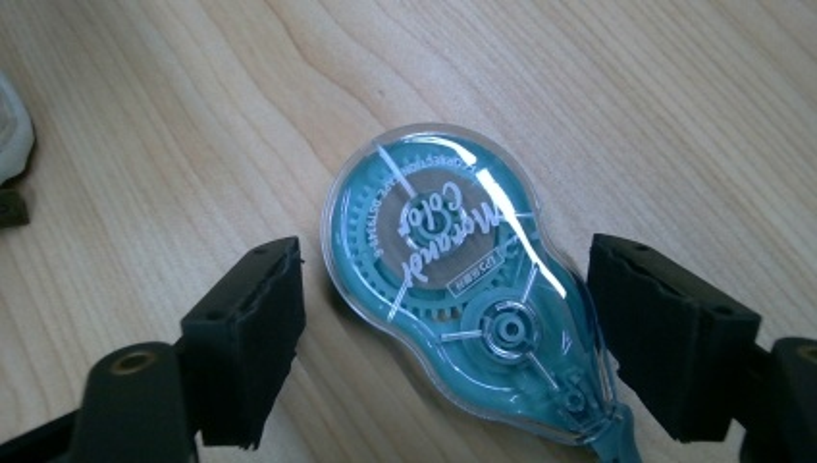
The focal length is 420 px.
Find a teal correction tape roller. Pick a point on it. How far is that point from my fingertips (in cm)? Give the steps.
Where the fingertips would meet: pixel (440, 255), depth ≈ 11.2 cm
Teal correction tape roller: pixel (449, 274), depth ≈ 9.4 cm
Forward = object depth - fingertip depth = 9.4 - 11.2 = -1.8 cm
Right of the fingertips ≈ 0.1 cm
Down from the fingertips ≈ 0.3 cm
Total distance = √(forward² + right² + down²) = √((-1.8)² + 0.1² + 0.3²) = 1.8 cm
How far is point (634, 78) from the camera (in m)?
0.119
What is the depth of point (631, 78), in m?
0.119
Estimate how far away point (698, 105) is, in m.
0.117
